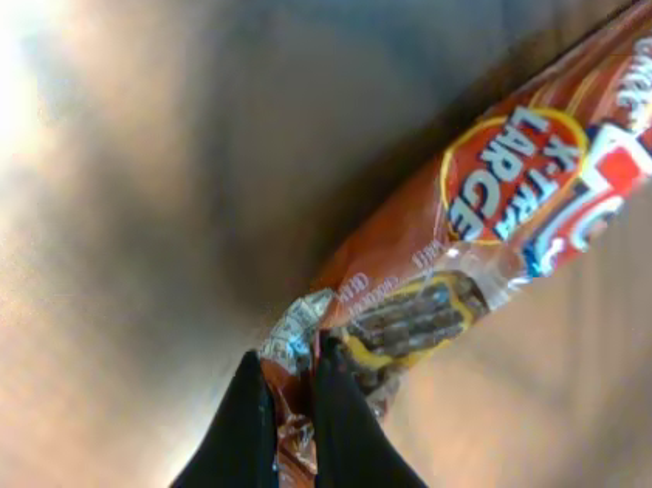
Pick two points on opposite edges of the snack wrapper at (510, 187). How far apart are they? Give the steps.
Real span ≈ 3.0 cm
Edges: (465, 134), (571, 257)
Span in pixels = √((571 - 465)² + (257 - 134)²) = 162 px
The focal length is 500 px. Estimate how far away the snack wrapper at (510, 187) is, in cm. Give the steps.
Depth = focal length × real span / span in pixels = 500 × 3.0 / 162 = 9.3 cm
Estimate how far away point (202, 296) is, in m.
0.104
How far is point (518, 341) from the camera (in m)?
0.158
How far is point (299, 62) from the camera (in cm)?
9.0
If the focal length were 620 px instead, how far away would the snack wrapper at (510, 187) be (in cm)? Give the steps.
Depth = focal length × real span / span in pixels = 620 × 3.0 / 162 = 11.5 cm
